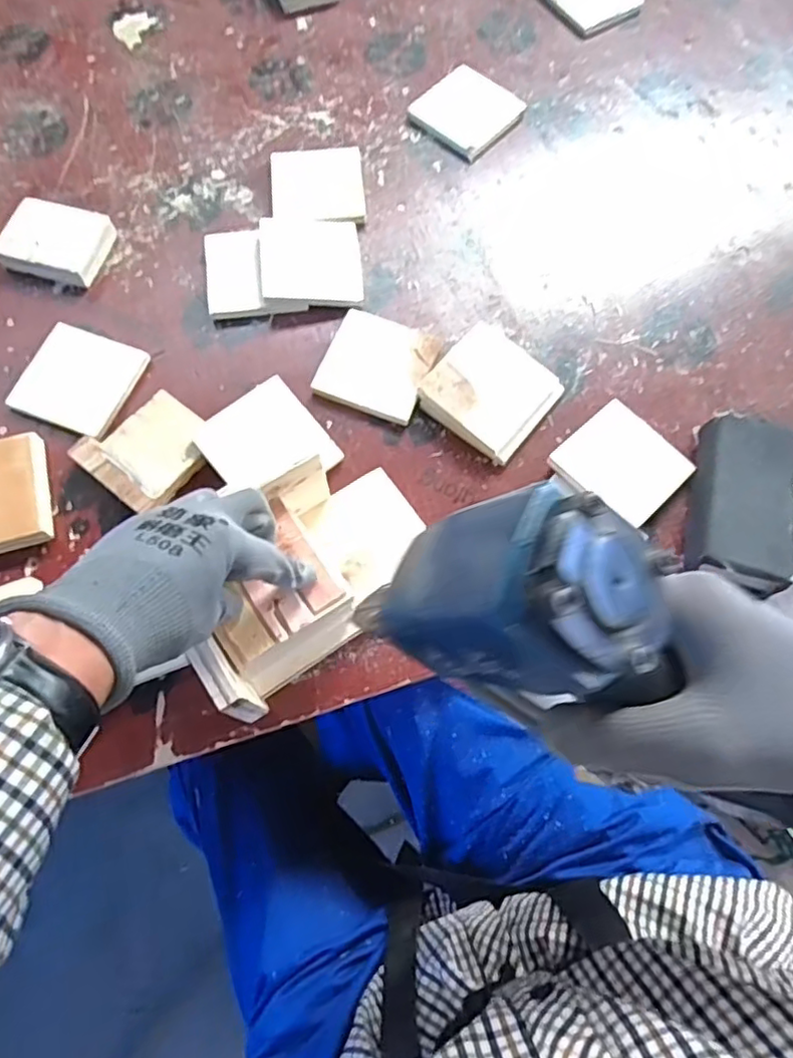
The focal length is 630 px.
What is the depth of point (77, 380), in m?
0.56
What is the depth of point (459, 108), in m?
0.67
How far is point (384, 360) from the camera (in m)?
0.57
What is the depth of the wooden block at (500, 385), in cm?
56.2
